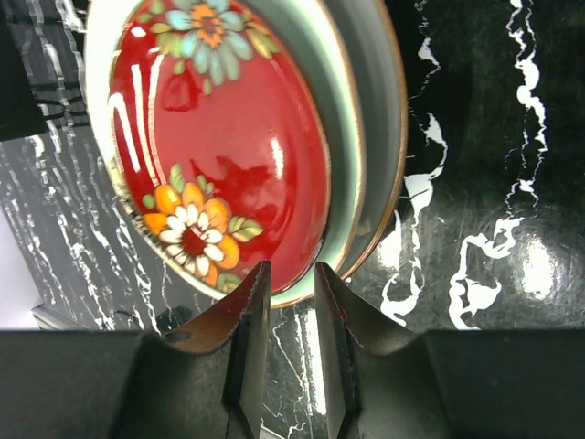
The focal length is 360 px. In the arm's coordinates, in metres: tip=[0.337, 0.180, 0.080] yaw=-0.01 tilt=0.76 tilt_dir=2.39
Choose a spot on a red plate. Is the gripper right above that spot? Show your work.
Red plate: pixel (224, 159)
Spot straight below the gripper: (316, 252)
Error right in the picture ≈ -0.065 m
Error up in the picture ≈ 0.034 m
Picture right, in the arm's axes = (cos(yaw), sin(yaw)) = (cos(-0.01), sin(-0.01)) = (1.000, -0.010)
Picture up, in the arm's axes = (-sin(yaw), cos(yaw)) = (0.010, 1.000)
Move = error right × picture right + error up × picture up = -0.065 × (1.000, -0.010) + 0.034 × (0.010, 1.000) = (-0.065, 0.035) m
New position = tip + move = (0.337, 0.180) + (-0.065, 0.035) = (0.272, 0.215) m
Length of the move = √((-0.065)² + 0.035²) = 0.074 m
Lined up (within 0.02 m)? 0.074 ≥ 0.02, so no
